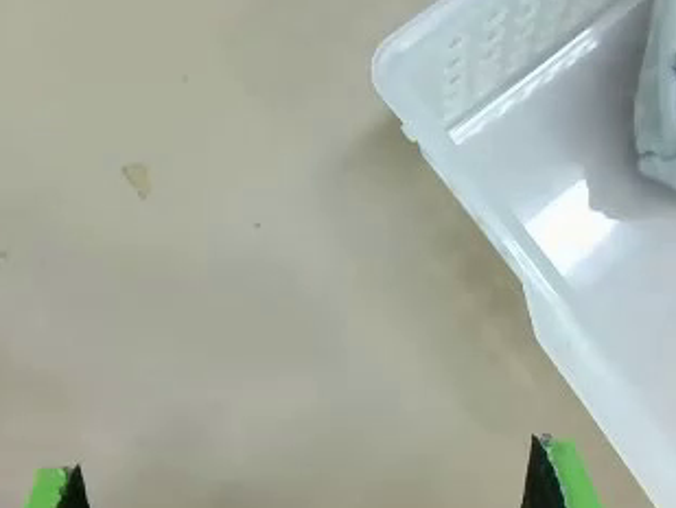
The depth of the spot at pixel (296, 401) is 9.5 in.
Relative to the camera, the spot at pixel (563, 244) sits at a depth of 9.4 in.
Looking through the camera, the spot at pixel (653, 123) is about 8.4 in away.
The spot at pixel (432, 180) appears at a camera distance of 9.7 in.
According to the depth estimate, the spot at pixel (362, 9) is 10.0 in from the camera.
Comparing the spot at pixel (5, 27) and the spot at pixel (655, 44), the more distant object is the spot at pixel (5, 27).
